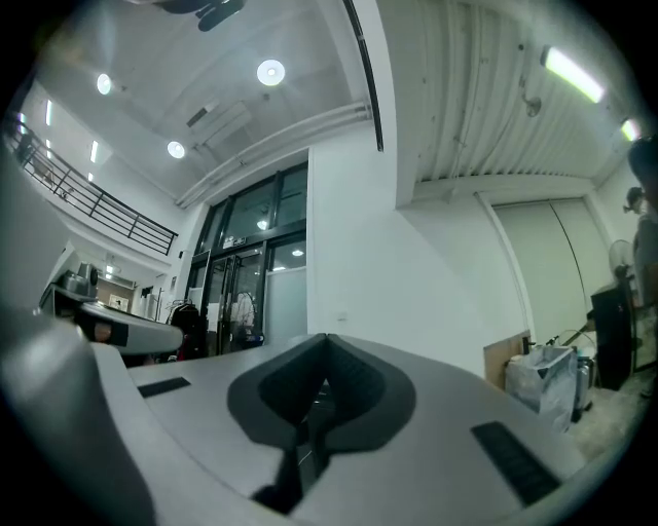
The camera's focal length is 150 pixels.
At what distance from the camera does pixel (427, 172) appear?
Approx. 1.51 metres

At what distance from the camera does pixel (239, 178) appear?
Approx. 3.38 metres

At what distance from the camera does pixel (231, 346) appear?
Approx. 1.01 metres

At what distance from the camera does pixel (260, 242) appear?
Approx. 2.62 metres

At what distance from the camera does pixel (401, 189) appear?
Approx. 1.45 metres

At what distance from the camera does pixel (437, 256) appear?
Approx. 1.39 metres

